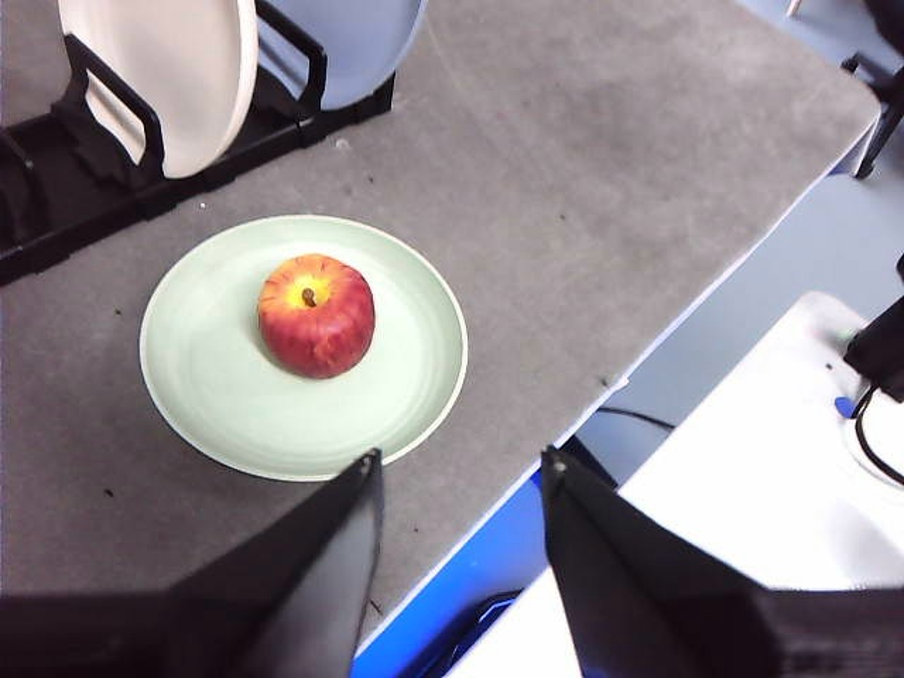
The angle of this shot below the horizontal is 56°.
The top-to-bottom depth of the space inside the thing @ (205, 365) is 2.1 cm.
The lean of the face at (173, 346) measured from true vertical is 45°.
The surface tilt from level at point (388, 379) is 2°.
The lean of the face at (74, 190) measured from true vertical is 87°.
